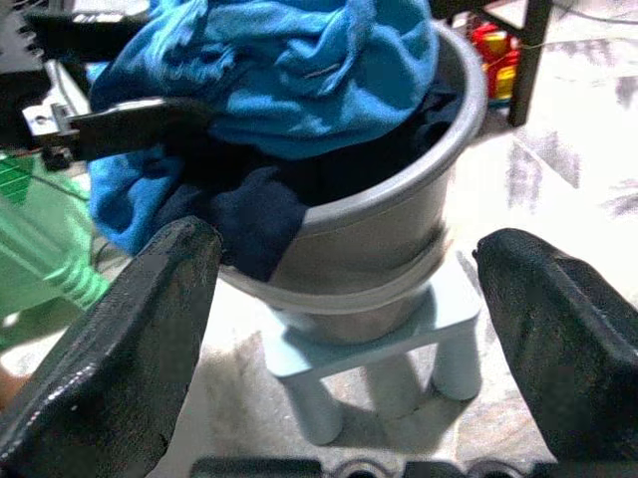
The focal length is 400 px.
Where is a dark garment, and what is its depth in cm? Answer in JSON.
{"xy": [255, 196], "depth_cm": 25.6}
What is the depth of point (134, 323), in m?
0.061
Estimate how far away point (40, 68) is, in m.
0.198
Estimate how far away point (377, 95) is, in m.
0.271
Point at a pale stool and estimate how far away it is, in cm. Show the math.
Pixel: (297, 360)
Edge pixels: (280, 381), (474, 328)
Apparent span = √((474 - 280)² + (381 - 328)²) = 201 px
Actual span ≈ 27.3 cm
Distance from the camera = focal length × actual span / apparent span = 400 × 27.3 / 201 = 54.3 cm
